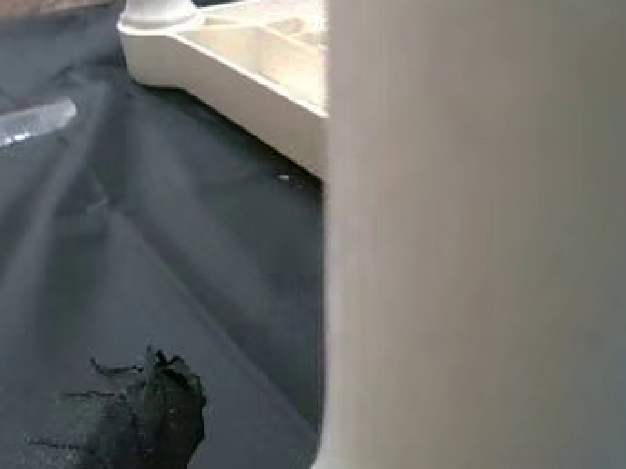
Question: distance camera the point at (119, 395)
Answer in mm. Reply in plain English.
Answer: In this image, the depth of the point at (119, 395) is roughly 85 millimetres.

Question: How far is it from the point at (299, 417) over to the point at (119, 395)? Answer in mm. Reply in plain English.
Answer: The actual distance between the point at (299, 417) and the point at (119, 395) is close to 171 millimetres.

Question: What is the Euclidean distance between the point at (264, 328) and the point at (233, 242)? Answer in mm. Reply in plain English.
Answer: A string stretched from the point at (264, 328) to the point at (233, 242) would measure 64 millimetres.

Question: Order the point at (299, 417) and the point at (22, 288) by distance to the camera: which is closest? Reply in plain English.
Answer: The nearer to the camera, of the point at (299, 417) and the point at (22, 288), is the point at (299, 417).

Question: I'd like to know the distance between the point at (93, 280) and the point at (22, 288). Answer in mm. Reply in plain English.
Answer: Taking depth into account, the point at (93, 280) and the point at (22, 288) are 29 millimetres apart.

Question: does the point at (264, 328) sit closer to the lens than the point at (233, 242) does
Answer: yes

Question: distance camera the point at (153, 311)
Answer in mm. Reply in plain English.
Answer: The point at (153, 311) has a depth from the camera of 303 millimetres.

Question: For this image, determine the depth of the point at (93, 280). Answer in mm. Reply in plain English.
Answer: The distance between the camera and the point at (93, 280) comes out to 323 millimetres.

